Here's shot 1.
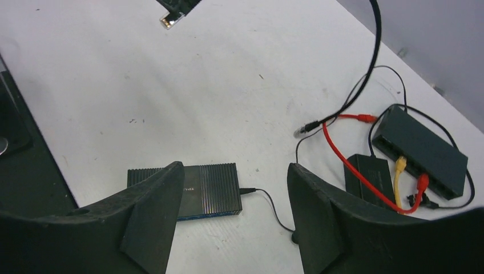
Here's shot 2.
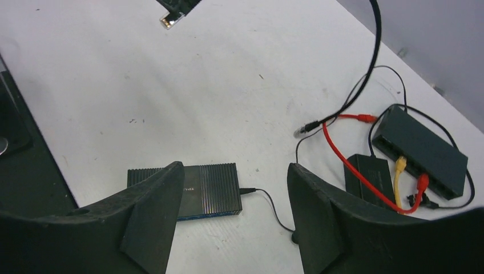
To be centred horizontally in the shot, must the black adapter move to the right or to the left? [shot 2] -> left
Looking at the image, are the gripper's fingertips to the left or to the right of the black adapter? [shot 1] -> left
